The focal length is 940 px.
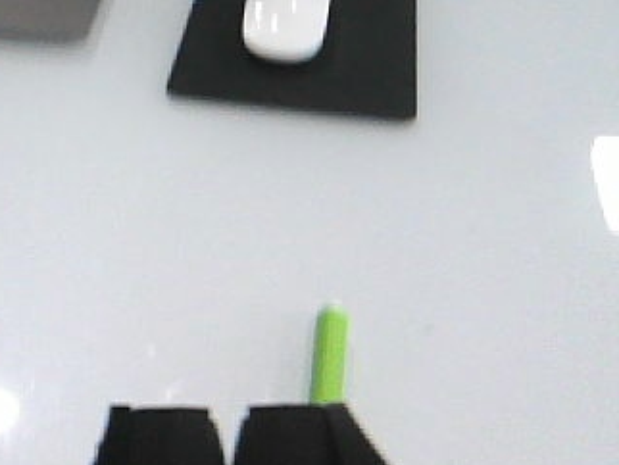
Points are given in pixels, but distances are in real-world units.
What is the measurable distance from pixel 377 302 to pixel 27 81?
273mm

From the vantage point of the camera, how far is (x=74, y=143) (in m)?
0.56

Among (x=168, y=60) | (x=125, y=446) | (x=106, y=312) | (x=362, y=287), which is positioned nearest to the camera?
(x=125, y=446)

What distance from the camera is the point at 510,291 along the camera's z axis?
0.52m

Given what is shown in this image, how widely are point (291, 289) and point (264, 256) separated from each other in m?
0.03

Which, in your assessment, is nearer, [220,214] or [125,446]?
[125,446]

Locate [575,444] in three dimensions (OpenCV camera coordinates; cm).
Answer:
(12.1, 9.8, 45.5)

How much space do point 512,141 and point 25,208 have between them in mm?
299

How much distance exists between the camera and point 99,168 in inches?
21.61

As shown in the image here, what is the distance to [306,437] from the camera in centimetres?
10.8

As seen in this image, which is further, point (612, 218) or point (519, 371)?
point (612, 218)

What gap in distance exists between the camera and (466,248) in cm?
53.4

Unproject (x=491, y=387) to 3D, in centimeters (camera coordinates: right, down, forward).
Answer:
(8.7, 7.5, 47.1)

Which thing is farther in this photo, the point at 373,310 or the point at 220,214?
the point at 220,214

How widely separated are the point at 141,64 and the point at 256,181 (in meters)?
0.13

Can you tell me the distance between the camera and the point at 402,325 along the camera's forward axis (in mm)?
491

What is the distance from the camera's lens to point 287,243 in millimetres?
524

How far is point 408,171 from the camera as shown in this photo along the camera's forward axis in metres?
0.57

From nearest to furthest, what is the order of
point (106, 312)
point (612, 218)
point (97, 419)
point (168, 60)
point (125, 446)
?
point (125, 446) < point (97, 419) < point (106, 312) < point (612, 218) < point (168, 60)

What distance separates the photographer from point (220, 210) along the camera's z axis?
0.54 meters

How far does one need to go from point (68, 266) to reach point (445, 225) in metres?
0.21

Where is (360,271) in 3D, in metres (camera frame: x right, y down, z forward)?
(0.027, 0.021, 0.515)

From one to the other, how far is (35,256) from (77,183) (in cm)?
6.0
